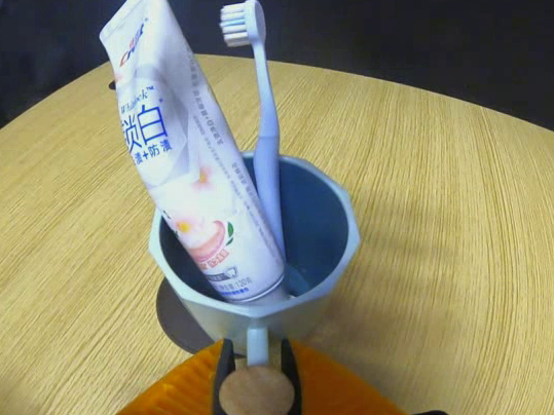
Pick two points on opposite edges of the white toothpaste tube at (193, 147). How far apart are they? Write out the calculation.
True span ≈ 3.5 cm
Edge pixels: (138, 174), (230, 131)
Apparent span = √((230 - 138)² + (174 - 131)²) = 102 px
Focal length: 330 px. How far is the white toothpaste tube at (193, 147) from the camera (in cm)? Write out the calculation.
Distance from the camera = focal length × true span / apparent span = 330 × 3.5 / 102 = 11.3 cm
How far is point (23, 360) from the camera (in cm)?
17.0
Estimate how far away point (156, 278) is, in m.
0.22
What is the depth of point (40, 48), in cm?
47.6
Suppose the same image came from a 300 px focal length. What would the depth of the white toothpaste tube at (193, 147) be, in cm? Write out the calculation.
Distance from the camera = focal length × true span / apparent span = 300 × 3.5 / 102 = 10.3 cm
